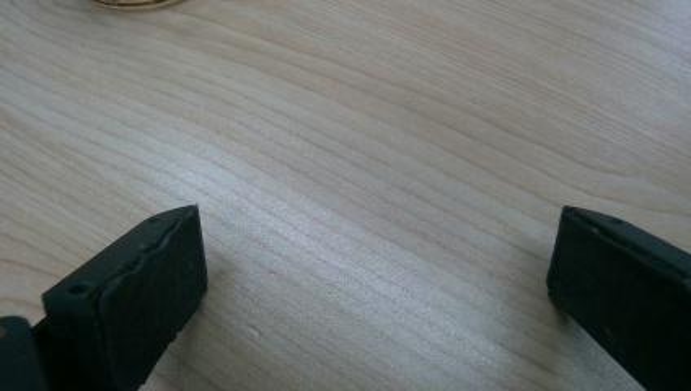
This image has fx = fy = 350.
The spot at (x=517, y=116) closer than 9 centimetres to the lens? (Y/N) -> N
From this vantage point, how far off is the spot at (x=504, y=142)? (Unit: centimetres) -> Roughly 11.3 centimetres.
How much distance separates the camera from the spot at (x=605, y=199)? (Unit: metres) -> The spot at (x=605, y=199) sits about 0.104 metres away.
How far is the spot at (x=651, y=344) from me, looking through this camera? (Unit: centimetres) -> Maybe 6.1 centimetres.
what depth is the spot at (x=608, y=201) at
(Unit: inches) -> Maybe 4.1 inches.
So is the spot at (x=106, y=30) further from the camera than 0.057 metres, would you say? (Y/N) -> Y
